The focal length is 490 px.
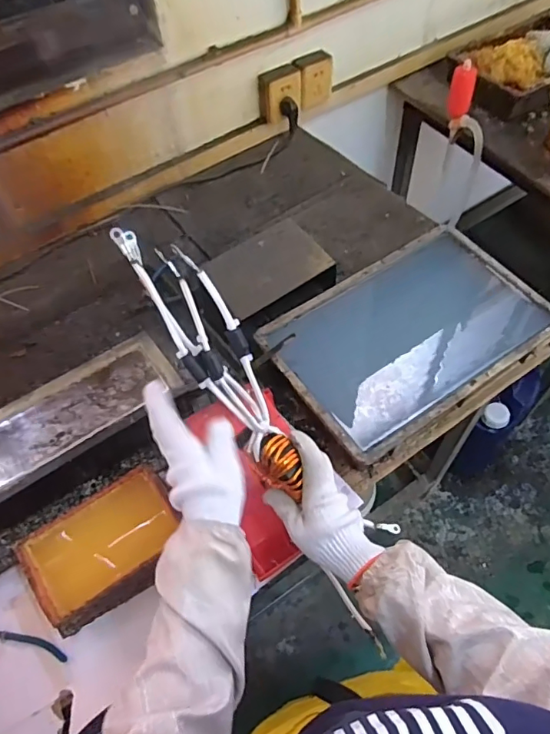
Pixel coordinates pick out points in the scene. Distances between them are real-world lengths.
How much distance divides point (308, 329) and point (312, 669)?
98.2cm

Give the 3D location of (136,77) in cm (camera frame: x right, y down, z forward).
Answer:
(-25.3, -52.6, 101.8)

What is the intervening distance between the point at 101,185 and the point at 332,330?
23.53 inches

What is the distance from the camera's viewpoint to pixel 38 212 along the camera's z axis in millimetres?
1034

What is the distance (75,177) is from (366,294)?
62.8 centimetres

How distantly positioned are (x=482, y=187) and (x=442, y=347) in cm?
69.9

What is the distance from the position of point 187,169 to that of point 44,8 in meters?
0.349

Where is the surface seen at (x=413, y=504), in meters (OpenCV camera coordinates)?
(0.440, 0.438, 1.472)

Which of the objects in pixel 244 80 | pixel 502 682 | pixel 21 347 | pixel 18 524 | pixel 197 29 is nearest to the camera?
pixel 502 682

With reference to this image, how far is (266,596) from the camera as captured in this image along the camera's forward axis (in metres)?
1.226

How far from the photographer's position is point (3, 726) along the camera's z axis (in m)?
0.571

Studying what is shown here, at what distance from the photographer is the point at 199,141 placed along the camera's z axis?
3.816 ft

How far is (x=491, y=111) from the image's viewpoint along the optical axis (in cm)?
126.6

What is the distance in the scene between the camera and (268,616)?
4.255 ft

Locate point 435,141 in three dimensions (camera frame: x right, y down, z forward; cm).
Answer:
(44.4, -59.8, 141.7)

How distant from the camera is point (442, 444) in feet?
4.274

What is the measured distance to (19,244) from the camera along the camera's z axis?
1035 millimetres

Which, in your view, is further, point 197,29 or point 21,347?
point 197,29

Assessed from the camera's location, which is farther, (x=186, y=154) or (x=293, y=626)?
(x=293, y=626)

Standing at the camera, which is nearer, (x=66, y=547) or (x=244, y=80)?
(x=66, y=547)

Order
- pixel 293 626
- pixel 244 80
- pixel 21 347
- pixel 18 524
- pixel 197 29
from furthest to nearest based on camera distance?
pixel 293 626, pixel 244 80, pixel 197 29, pixel 21 347, pixel 18 524

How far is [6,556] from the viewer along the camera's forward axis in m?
0.694

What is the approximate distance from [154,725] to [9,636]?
0.425 meters
